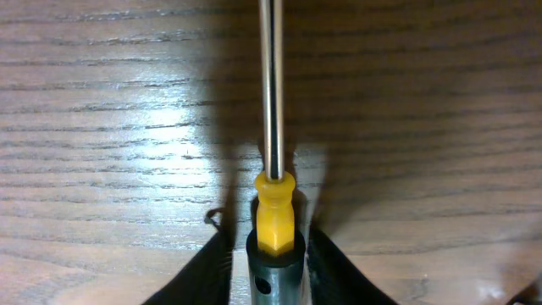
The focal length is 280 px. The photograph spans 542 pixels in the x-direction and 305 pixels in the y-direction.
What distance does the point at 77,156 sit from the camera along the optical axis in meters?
0.08

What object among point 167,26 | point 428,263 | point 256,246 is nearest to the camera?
point 167,26

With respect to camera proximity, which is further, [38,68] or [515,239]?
[515,239]

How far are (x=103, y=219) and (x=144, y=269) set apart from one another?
0.03 m

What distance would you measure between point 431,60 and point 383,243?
6.4cm

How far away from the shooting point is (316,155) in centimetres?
7.8

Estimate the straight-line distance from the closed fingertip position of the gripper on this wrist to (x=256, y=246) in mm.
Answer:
15

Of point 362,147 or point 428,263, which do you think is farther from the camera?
point 428,263

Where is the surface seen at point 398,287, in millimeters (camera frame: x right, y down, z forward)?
(53, 56, 111)

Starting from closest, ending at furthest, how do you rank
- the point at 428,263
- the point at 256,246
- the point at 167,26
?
1. the point at 167,26
2. the point at 256,246
3. the point at 428,263

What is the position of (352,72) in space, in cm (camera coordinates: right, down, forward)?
(2.0, -1.9, 6.5)

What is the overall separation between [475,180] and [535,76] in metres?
0.03

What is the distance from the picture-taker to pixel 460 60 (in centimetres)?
6.3

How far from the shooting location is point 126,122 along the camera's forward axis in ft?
0.24

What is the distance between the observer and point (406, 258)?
0.333ft

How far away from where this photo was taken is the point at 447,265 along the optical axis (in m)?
0.10

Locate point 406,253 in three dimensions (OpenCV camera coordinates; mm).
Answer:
(51, 38, 100)

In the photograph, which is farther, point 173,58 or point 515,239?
point 515,239

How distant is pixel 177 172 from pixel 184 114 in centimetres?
1.9

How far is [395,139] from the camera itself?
0.07m

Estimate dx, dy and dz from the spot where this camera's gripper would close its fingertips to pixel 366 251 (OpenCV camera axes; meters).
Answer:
(0.036, 0.002, 0.005)

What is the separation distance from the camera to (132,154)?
0.08 metres

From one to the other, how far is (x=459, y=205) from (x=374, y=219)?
0.087 ft

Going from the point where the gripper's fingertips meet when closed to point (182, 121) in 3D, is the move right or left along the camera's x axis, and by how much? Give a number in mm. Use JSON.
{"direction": "left", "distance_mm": 23}

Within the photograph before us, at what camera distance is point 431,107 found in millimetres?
69

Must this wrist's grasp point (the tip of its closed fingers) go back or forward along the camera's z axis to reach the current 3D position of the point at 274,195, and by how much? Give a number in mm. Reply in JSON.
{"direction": "back", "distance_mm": 24}

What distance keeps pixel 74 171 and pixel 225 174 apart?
46 mm
